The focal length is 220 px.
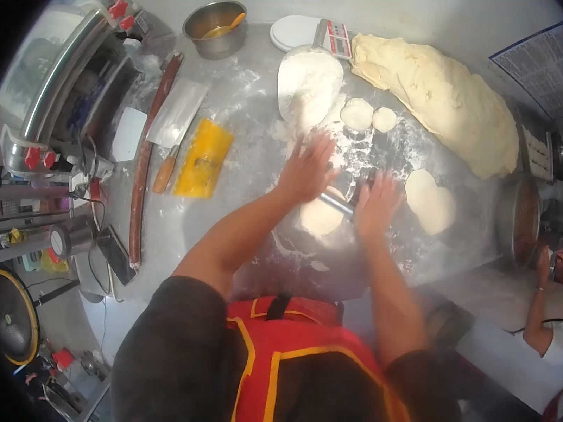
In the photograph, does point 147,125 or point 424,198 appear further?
point 424,198

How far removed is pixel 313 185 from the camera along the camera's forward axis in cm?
43.1

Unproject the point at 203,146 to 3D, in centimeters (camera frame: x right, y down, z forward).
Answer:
(-17.8, -14.5, 45.1)

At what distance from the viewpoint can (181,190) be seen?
17.90 inches

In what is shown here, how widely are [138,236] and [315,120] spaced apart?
1.650 feet

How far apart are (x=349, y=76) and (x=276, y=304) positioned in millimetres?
582

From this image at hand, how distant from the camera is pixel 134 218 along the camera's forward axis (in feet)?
1.398

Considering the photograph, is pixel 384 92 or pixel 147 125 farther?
pixel 384 92

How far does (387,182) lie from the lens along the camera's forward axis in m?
0.449

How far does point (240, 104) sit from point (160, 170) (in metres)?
0.236

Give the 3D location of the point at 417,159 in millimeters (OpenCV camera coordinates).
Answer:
(367, -145, 494)

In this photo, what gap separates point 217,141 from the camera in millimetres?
451

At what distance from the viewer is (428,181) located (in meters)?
0.491

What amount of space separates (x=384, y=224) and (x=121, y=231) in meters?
0.652

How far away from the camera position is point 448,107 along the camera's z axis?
1.325 feet

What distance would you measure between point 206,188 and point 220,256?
20.4 cm

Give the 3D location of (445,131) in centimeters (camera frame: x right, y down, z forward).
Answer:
(45.6, -22.9, 44.8)

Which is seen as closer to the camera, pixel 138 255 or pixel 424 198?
pixel 138 255

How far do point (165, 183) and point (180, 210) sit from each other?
0.071m

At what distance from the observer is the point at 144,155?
425mm

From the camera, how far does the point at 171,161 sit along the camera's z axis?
0.432 m
